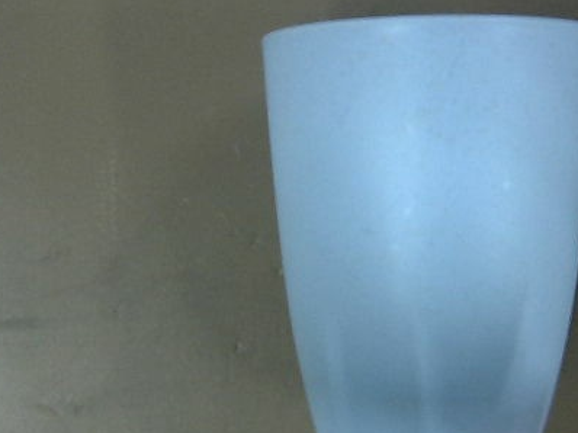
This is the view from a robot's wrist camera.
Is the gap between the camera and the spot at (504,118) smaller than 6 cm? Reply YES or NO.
NO
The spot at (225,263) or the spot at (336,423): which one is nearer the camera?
the spot at (336,423)
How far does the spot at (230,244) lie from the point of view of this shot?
20.2 cm
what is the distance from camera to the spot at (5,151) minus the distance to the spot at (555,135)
6.8 cm
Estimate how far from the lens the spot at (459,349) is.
13.9 cm
